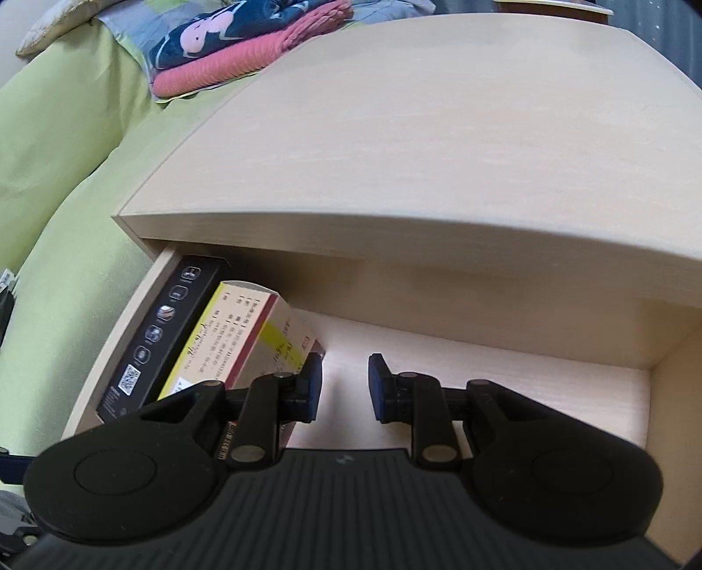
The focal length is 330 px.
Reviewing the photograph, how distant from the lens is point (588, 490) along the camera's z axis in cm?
3.7

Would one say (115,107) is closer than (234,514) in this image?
No

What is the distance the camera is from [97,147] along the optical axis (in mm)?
671

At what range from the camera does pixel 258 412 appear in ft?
0.239

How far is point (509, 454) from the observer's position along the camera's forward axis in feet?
0.166

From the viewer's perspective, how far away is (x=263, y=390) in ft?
0.279

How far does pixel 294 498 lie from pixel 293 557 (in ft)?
0.038

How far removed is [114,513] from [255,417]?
0.041 metres

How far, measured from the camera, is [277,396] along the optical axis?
0.275 feet

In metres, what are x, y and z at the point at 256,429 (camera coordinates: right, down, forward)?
(-0.020, 0.032, 0.065)

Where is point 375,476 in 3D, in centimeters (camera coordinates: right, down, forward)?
(0.5, 3.3, 5.0)

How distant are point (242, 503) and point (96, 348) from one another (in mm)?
296

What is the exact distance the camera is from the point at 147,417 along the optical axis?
0.210ft

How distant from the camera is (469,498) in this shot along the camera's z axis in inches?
1.69

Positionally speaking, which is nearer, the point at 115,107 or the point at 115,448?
the point at 115,448

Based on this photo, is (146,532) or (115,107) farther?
(115,107)

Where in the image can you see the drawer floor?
(503,355)
